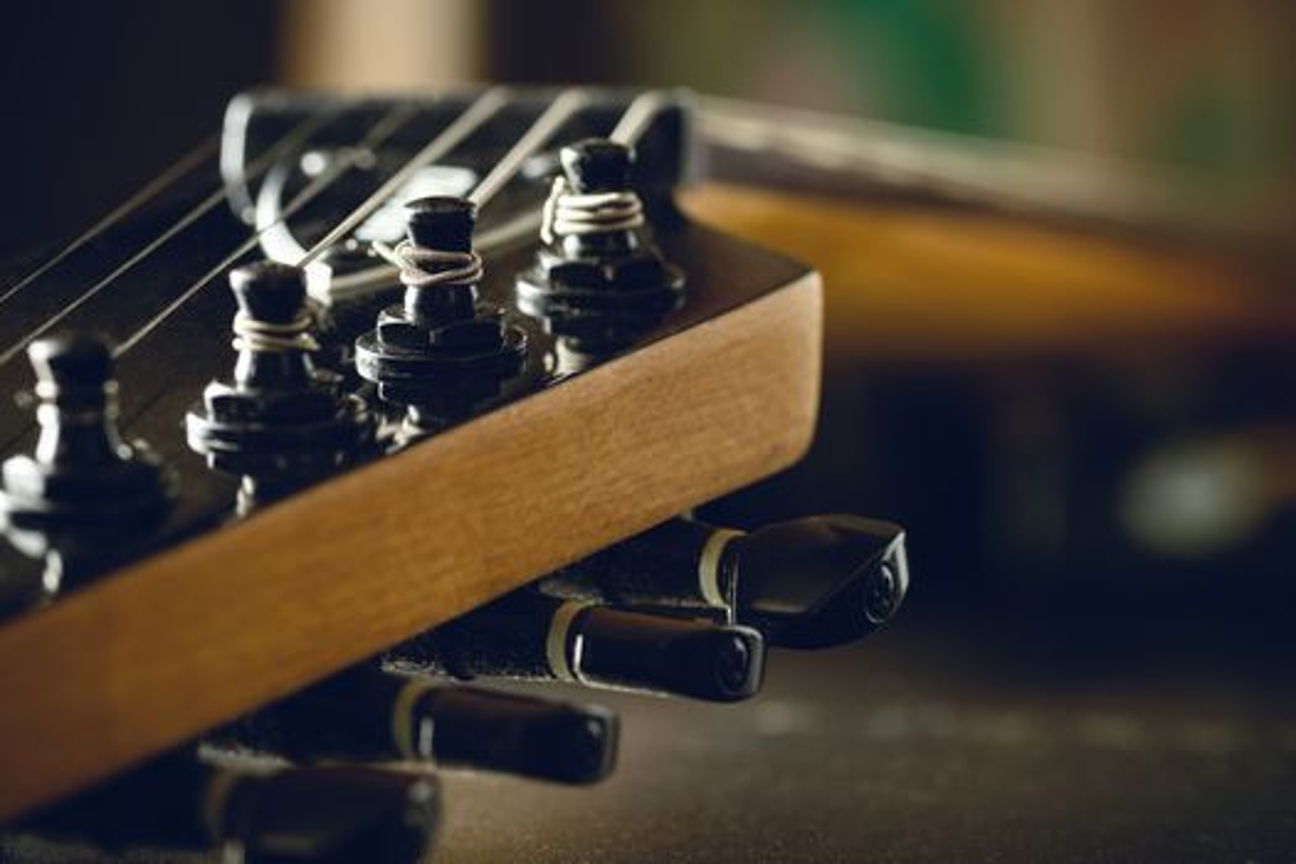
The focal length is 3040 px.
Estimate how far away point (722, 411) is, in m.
0.28
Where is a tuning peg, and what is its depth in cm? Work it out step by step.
Position in the image: (438, 726)
Endpoints: (240, 722), (615, 741)
Apparent span = √((615 − 240)² + (741 − 722)²) = 375 px
Actual span ≈ 2.9 cm
Depth = focal length × actual span ÷ apparent span = 3040 × 2.9 ÷ 375 = 23.5 cm
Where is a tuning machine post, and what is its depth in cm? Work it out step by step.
Position in the image: (277, 396)
Endpoints: (265, 262), (282, 492)
Apparent span = √((282 − 265)² + (492 − 262)²) = 231 px
Actual span ≈ 1.9 cm
Depth = focal length × actual span ÷ apparent span = 3040 × 1.9 ÷ 231 = 25.0 cm
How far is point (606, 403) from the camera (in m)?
0.27
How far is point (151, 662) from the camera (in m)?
0.23
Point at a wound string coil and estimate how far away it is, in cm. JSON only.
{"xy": [588, 213], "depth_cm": 27.8}
